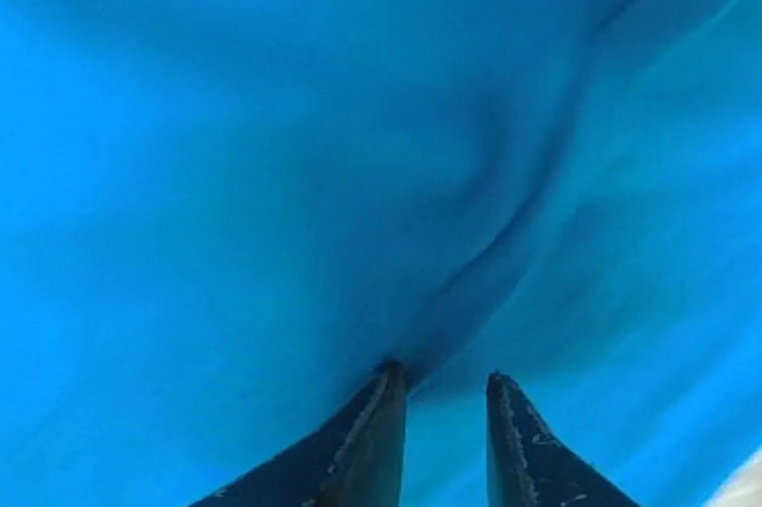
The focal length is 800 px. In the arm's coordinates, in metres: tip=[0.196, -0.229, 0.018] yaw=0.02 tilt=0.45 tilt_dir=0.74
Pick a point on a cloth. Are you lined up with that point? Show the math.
Cloth: at (232, 106)
Where the gripper would land: (428, 358)
Offset right in the image ≈ -0.029 m
Offset up in the image ≈ 0.055 m
Image right, in the arm's axes = (cos(yaw), sin(yaw)) = (cos(0.02), sin(0.02)) = (1.000, 0.020)
Image up, in the arm's axes = (-sin(yaw), cos(yaw)) = (-0.020, 1.000)
Move = offset right × image right + offset up × image up = -0.029 × (1.000, 0.020) + 0.055 × (-0.020, 1.000) = (-0.030, 0.054) m
New position = tip + move = (0.196, -0.229) + (-0.030, 0.054) = (0.166, -0.175) m
Distance to move = √((-0.030)² + 0.054²) = 0.062 m
Lined up (within 0.02 m)? 0.062 ≥ 0.02, so no
